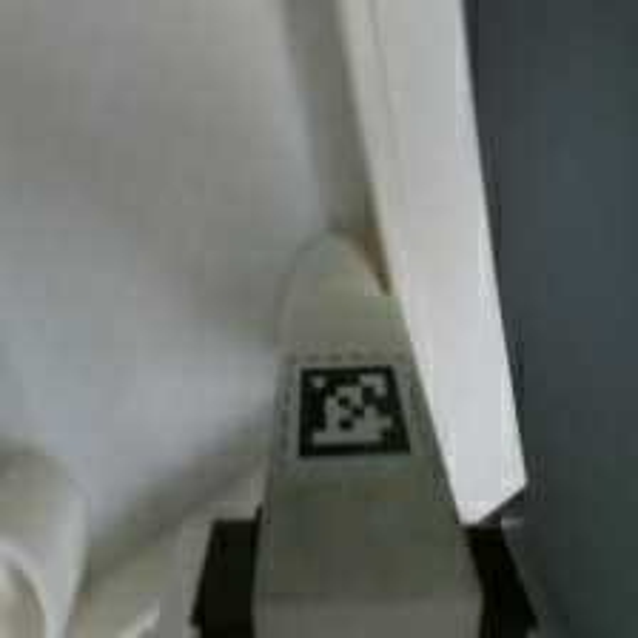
Depth-wise, the surface at (155, 494) or the surface at (9, 84): which comes first?
the surface at (9, 84)
What depth does the camera see the surface at (220, 277) at? Measure in millimetres.
149 millimeters
Guess how far the surface at (212, 280) is from the lens. Measure in millimetres.
149 millimeters
Let me know the depth of the surface at (266, 186). Measure in millimetres.
144 millimeters
